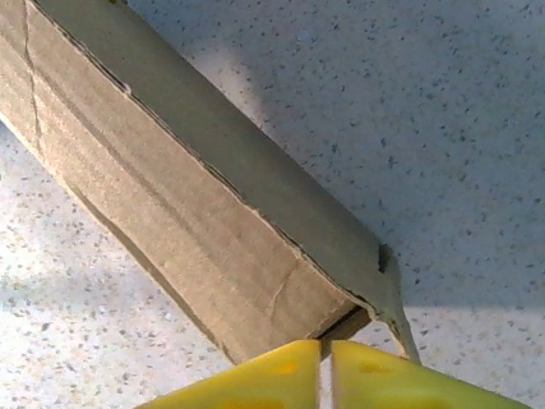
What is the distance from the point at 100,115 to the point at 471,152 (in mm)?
188

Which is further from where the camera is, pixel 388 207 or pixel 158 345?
pixel 158 345

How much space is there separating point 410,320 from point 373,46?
14.9 cm

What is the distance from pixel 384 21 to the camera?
0.901 ft

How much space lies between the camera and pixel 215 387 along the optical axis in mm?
74

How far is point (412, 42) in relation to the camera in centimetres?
26.7

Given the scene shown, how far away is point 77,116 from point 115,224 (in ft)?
0.095

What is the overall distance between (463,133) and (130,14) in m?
0.171

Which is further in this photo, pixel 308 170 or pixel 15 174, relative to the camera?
pixel 15 174

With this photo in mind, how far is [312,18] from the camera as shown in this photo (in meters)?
0.288

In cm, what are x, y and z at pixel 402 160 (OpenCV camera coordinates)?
(6.8, -2.3, 25.7)

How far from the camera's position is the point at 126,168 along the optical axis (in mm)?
127

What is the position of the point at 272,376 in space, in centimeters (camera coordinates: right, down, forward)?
(0.0, 2.6, 7.7)

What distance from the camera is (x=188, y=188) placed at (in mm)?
120

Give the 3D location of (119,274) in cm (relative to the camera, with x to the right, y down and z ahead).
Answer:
(-8.6, 3.9, 29.2)

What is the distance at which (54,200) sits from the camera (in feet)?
1.031

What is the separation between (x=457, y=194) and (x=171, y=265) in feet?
0.551

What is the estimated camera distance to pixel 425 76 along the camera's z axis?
0.262m

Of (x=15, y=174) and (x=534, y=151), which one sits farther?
(x=15, y=174)

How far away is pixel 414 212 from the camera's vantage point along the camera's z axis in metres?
0.251

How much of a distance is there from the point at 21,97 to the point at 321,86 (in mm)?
173

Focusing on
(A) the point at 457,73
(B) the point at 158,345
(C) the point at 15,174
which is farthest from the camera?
(C) the point at 15,174

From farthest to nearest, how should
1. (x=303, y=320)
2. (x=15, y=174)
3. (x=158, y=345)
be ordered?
(x=15, y=174) → (x=158, y=345) → (x=303, y=320)
